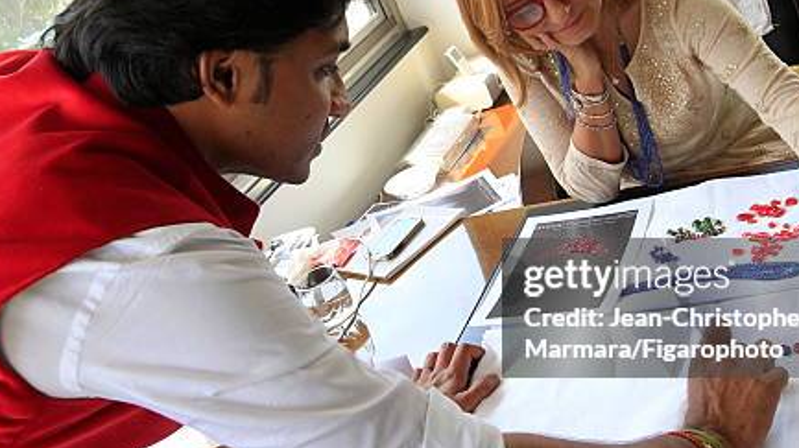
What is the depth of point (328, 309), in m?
1.423
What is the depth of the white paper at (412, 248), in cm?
162.6
